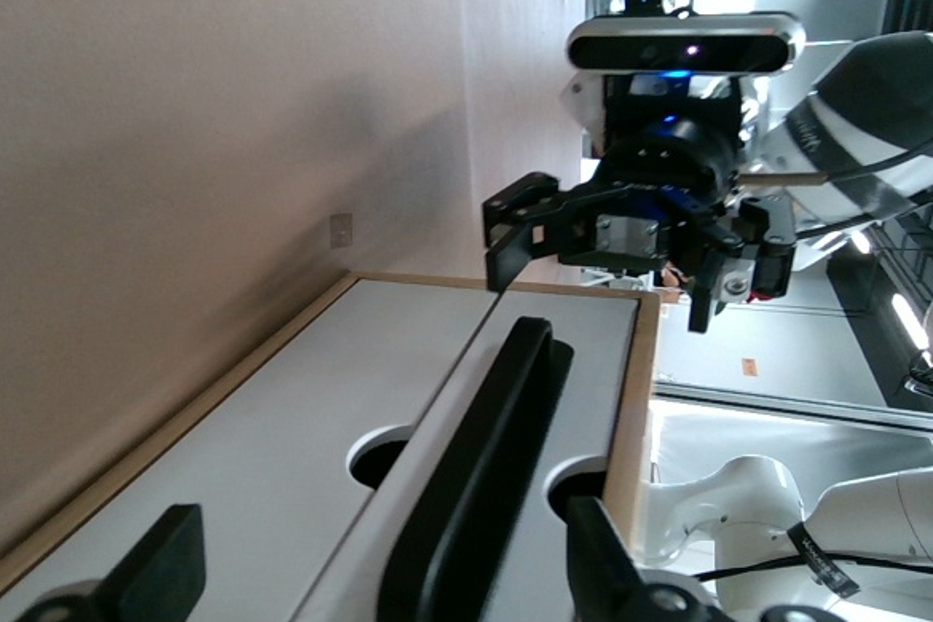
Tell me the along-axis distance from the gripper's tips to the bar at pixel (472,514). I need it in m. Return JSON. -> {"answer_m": 0.037}
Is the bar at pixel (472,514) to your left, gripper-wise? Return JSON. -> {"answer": false}
